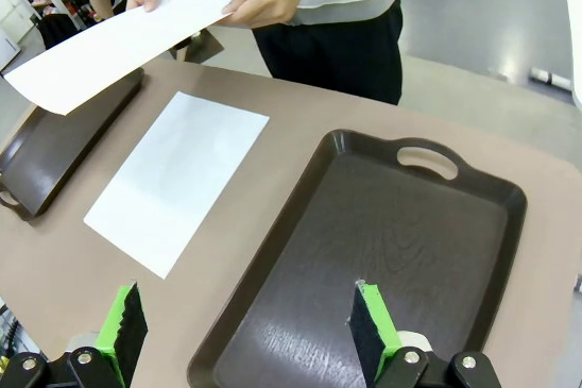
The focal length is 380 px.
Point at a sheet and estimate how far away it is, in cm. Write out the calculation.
Pixel: (149, 212)
Edges: (123, 250), (220, 104)
Size in the image = sqrt((220 - 123)**2 + (250 - 104)**2) = 175 px
Real size ~ 29.4 cm
Depth = focal length * real size / size in the image = 380 * 29.4 / 175 = 63.8 cm
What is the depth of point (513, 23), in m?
1.641
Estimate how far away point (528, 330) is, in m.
0.325
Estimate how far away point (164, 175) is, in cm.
61.3
